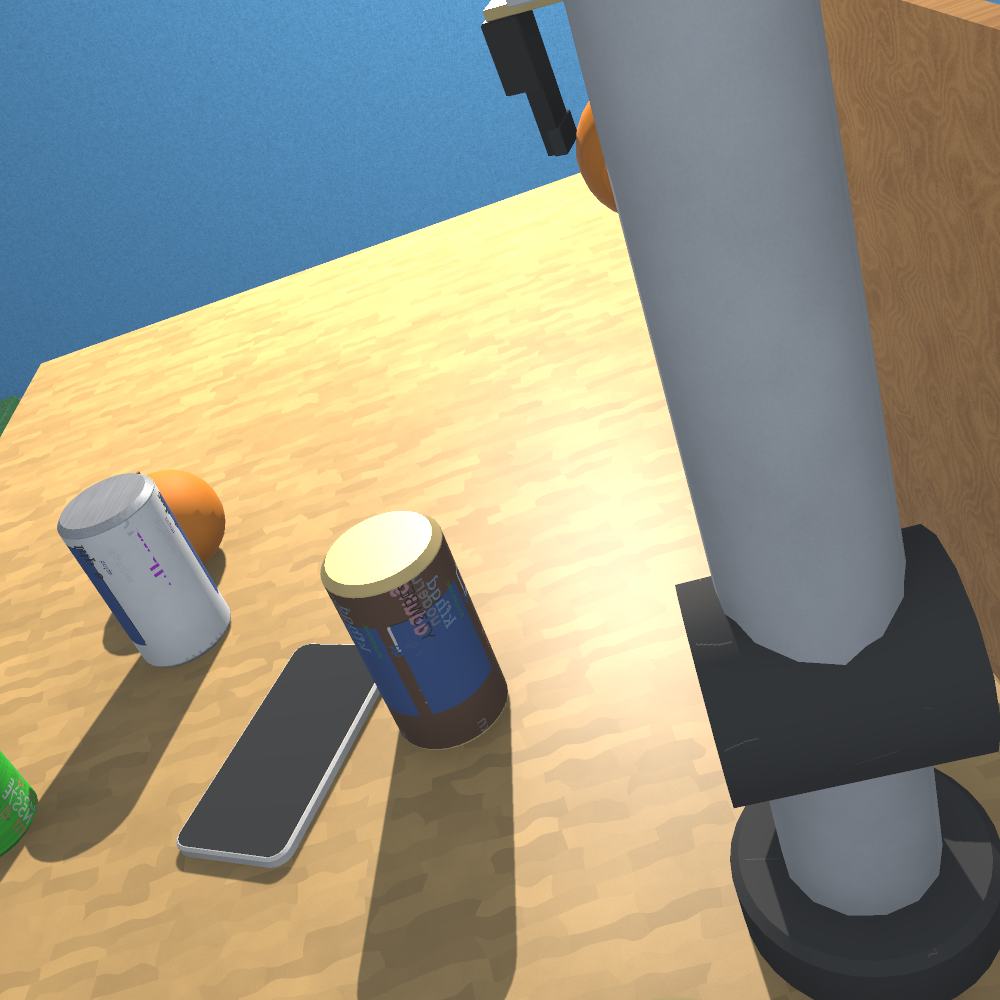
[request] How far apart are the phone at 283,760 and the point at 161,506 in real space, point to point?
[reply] 0.190 m
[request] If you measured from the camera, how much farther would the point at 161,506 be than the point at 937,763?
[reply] 0.340 m
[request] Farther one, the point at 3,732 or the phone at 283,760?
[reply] the point at 3,732
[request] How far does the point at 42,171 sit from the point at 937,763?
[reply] 3.605 m
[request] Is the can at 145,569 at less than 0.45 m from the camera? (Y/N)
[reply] N
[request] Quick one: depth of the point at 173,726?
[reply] 0.668 m
